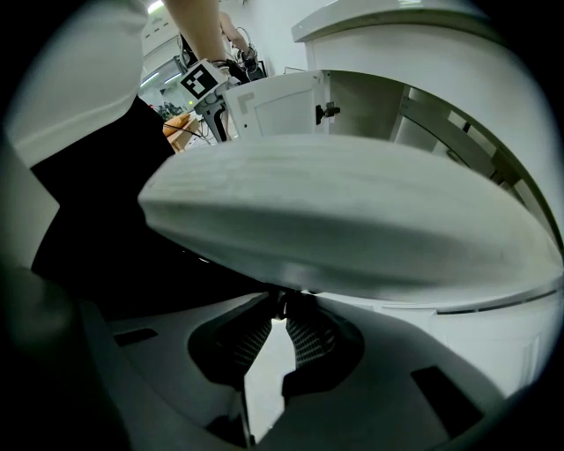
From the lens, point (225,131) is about 277 mm away.
